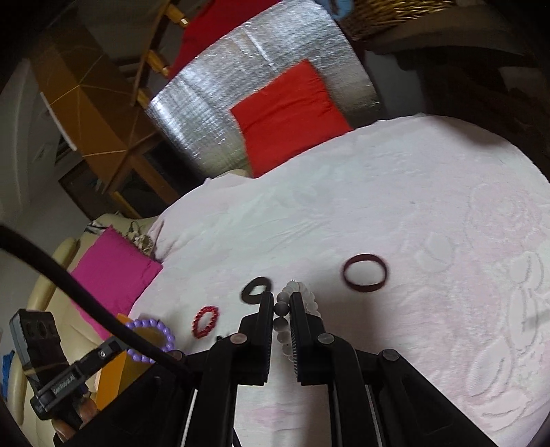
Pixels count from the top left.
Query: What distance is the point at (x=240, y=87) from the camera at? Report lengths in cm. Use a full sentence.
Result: The camera's distance to the point at (x=240, y=87) comes out to 74.1 cm.
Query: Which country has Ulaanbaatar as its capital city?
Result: Ulaanbaatar is the capital of Mongolia.
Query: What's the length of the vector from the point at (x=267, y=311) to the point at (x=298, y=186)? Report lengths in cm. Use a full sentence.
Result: From the point at (x=267, y=311) to the point at (x=298, y=186) it is 38.1 cm.
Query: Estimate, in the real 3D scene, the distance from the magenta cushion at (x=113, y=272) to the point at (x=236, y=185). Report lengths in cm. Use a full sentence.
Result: The Euclidean distance from the magenta cushion at (x=113, y=272) to the point at (x=236, y=185) measures 55.0 cm.
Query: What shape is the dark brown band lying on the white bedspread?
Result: The dark brown band is shaped like a ring.
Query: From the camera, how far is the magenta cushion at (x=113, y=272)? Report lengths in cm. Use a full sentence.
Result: From the viewpoint of this photo, the magenta cushion at (x=113, y=272) is 59.1 cm away.
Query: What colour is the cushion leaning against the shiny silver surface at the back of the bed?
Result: That cushion is red.
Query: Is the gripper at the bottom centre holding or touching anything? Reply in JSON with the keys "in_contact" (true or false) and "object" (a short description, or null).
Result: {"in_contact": true, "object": "string of whitish-grey beads"}
